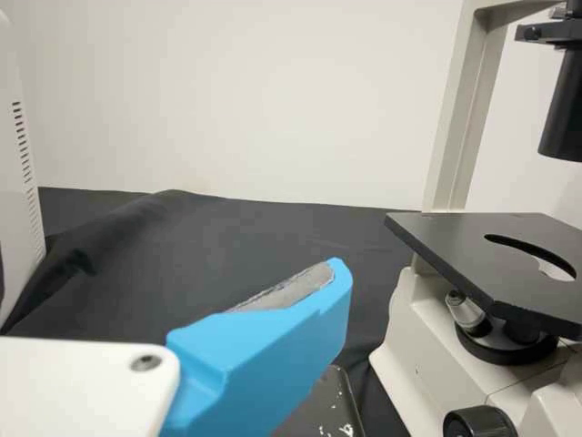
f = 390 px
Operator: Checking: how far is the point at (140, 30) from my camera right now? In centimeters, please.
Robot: The camera sees the point at (140, 30) at a depth of 101.4 cm.
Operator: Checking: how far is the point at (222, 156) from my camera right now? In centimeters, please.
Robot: The camera sees the point at (222, 156) at a depth of 113.2 cm.
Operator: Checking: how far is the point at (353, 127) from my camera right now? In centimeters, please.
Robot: The camera sees the point at (353, 127) at a depth of 109.2 cm.
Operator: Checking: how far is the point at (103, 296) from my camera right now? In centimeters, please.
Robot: The camera sees the point at (103, 296) at a depth of 58.0 cm.
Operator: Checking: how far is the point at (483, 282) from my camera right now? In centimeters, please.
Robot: The camera sees the point at (483, 282) at a depth of 26.4 cm.
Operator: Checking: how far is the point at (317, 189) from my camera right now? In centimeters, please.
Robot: The camera sees the point at (317, 189) at a depth of 116.3 cm.
